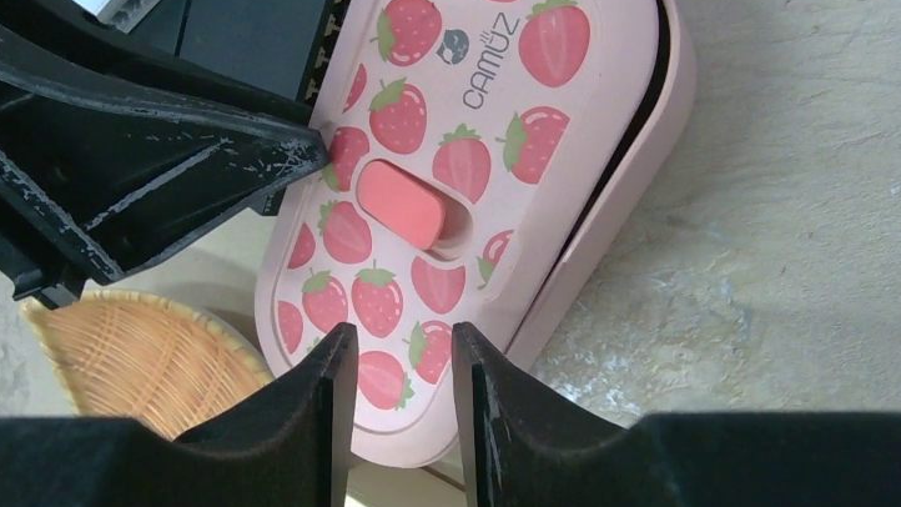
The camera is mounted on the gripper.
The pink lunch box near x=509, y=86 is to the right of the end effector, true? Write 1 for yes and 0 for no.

1

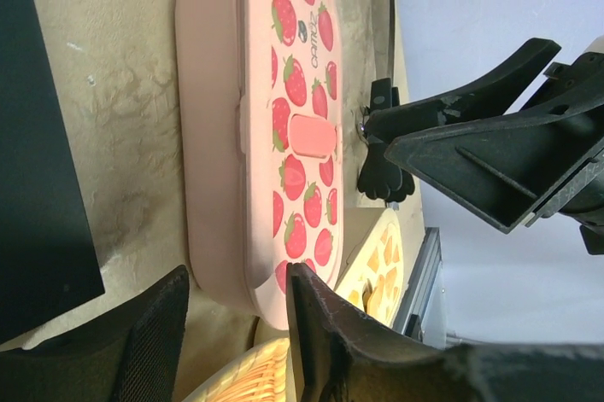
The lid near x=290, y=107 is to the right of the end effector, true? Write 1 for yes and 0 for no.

1

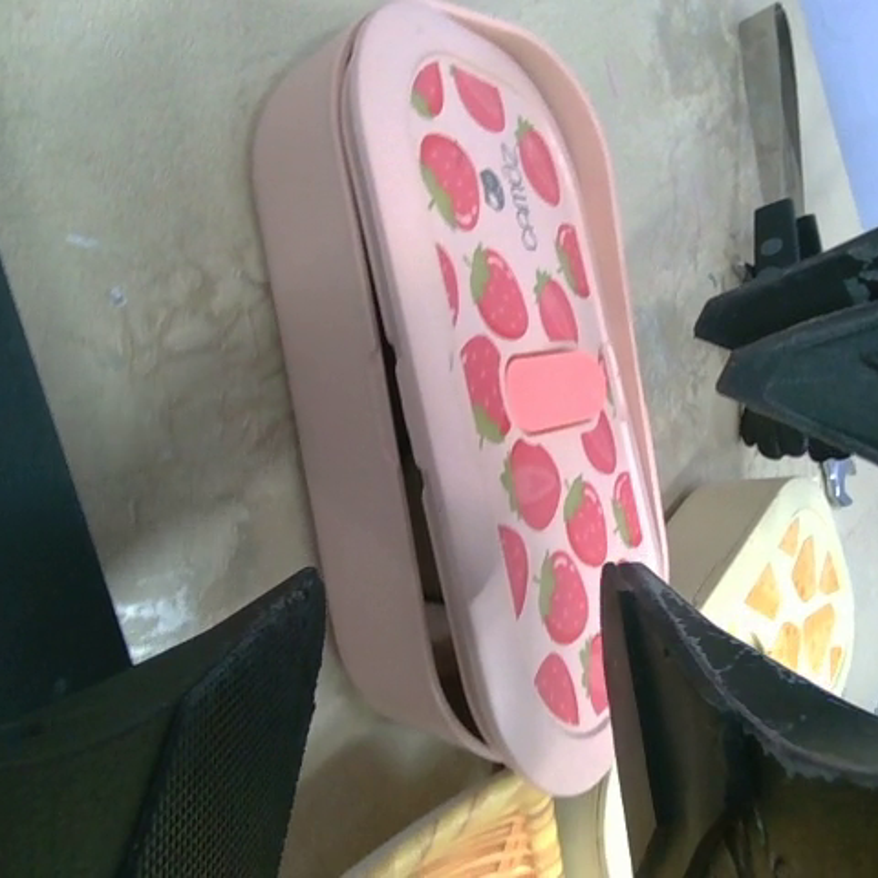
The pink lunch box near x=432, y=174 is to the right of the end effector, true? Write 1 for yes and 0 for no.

0

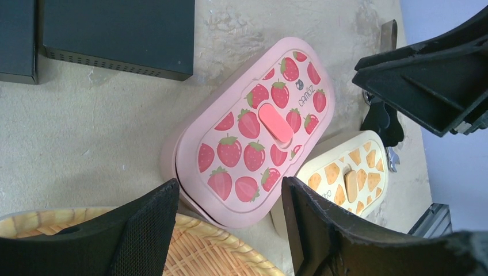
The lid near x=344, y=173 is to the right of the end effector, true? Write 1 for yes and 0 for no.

1

